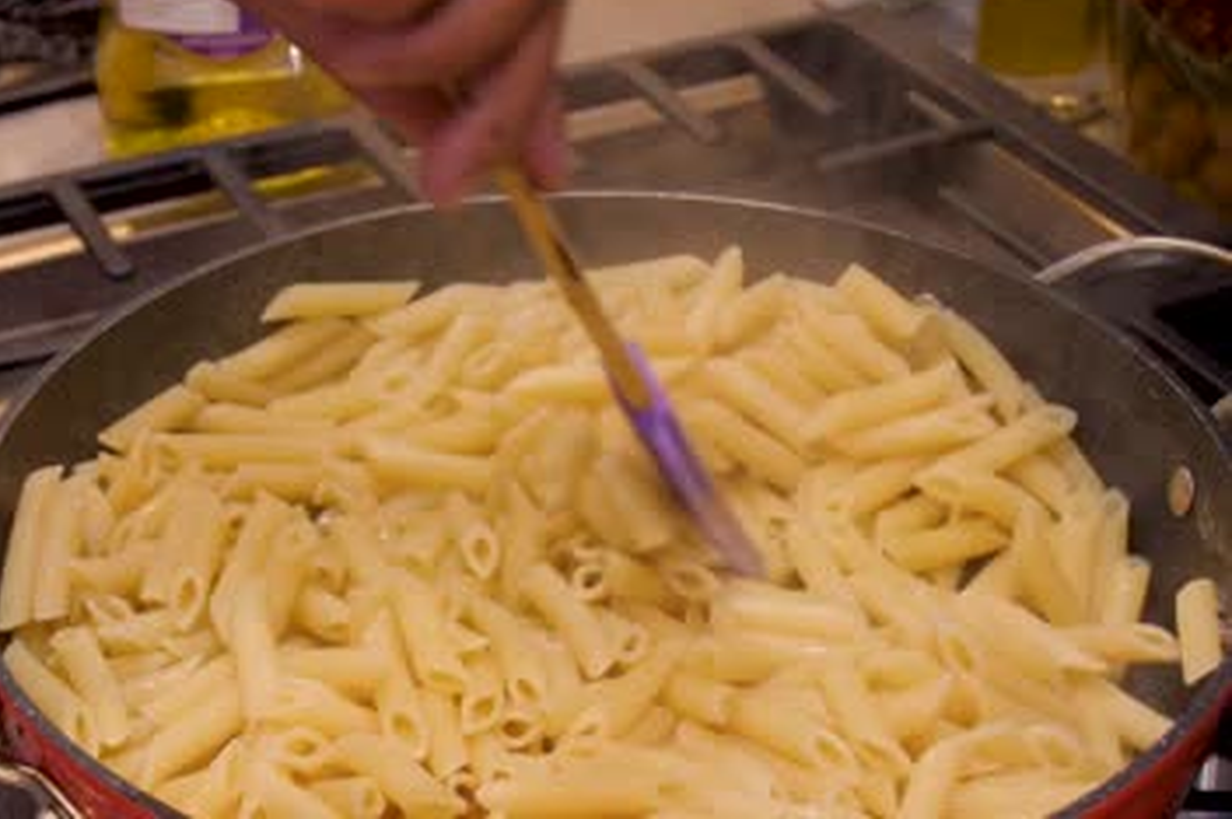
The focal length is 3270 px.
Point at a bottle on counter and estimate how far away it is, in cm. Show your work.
Location: (194, 68)
Edges: (99, 36), (344, 106)
Apparent span = √((344 - 99)² + (106 - 36)²) = 255 px
True span ≈ 11.5 cm
Distance from the camera = focal length · true span / apparent span = 3270 · 11.5 / 255 = 147.5 cm
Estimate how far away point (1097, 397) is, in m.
1.176
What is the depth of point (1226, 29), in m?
1.302
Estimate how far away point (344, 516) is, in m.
1.181
